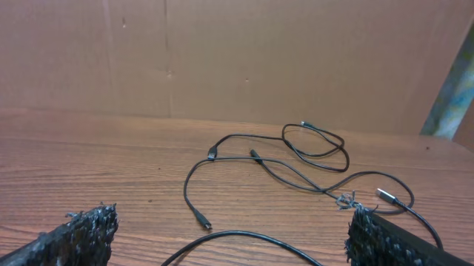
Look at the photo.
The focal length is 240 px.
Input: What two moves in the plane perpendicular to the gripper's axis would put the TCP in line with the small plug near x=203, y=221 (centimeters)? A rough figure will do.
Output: 4 centimeters left, 17 centimeters down
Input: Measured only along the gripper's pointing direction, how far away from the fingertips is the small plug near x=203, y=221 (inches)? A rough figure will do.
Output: 7 inches
